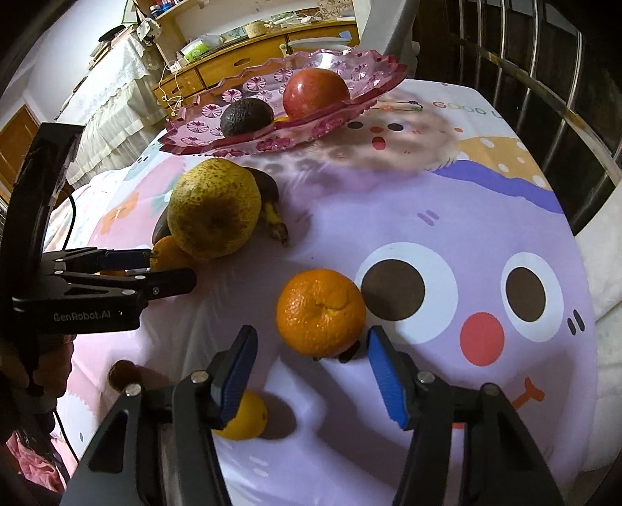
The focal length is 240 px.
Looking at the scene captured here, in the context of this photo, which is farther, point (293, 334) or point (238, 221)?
point (238, 221)

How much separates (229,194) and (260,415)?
0.127 metres

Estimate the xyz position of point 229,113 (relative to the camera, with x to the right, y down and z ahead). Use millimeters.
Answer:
(-85, -160, 197)

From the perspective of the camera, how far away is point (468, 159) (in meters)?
0.174

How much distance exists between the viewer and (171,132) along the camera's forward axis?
19.8cm

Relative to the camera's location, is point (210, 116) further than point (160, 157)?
No

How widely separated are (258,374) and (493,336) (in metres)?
0.147

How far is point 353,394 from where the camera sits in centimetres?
11.7

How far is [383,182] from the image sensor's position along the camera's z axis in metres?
0.179

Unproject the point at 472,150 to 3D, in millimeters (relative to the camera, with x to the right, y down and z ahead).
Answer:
(163, -119, 179)

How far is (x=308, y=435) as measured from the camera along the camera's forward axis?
111mm

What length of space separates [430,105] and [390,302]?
0.894 ft

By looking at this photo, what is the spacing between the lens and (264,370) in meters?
0.134

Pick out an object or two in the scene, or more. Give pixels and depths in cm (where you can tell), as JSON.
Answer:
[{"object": "small yellow-orange fruit", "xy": [245, 420], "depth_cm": 9.9}, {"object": "wooden desk", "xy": [241, 62]}, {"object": "brown fruit", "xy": [123, 374], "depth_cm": 12.9}, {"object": "bigger orange", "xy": [321, 311], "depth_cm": 10.6}, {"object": "metal railing", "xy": [544, 97]}]

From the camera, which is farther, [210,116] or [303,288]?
[210,116]

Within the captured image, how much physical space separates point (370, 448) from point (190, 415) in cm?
9.9

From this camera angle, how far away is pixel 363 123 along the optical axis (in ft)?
0.743

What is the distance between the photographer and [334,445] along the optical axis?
10.5cm
